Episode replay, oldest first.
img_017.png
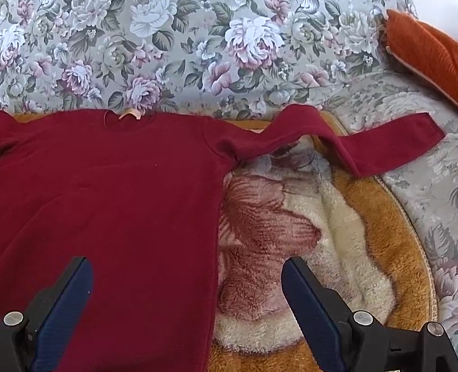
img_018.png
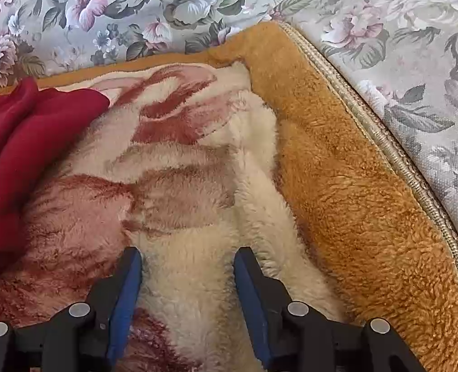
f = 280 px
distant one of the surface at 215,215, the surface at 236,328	surface at 215,215
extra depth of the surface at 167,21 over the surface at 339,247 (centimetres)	18
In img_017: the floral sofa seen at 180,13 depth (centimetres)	50
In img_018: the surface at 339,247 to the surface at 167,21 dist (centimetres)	30
